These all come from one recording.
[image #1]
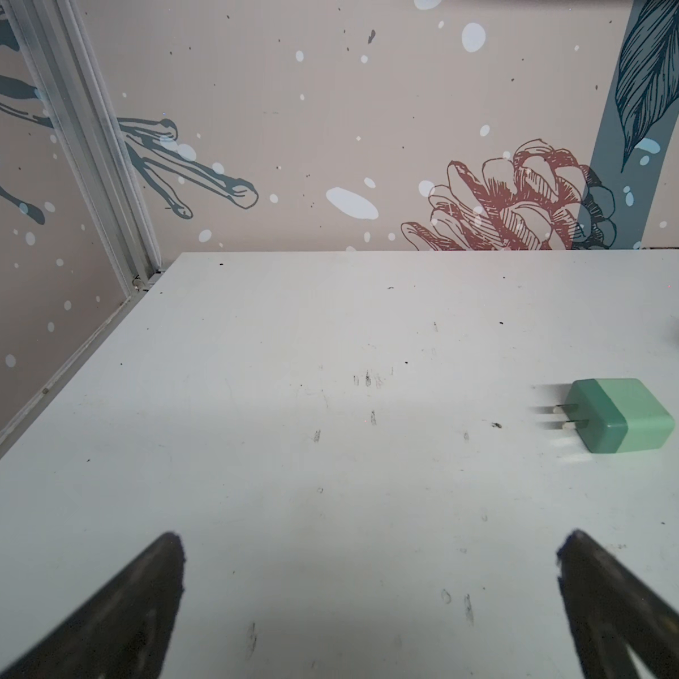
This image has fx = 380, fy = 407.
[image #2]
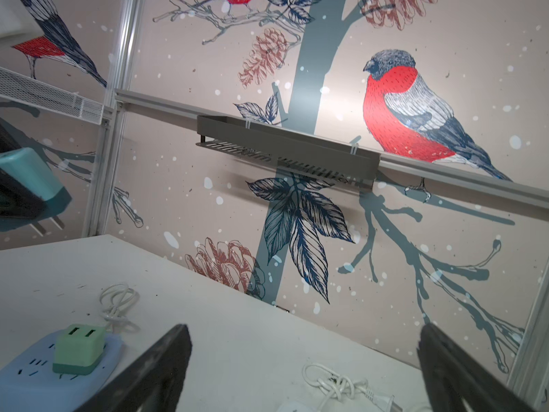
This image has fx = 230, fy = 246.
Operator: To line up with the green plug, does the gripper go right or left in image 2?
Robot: left
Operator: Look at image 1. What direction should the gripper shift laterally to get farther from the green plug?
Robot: left
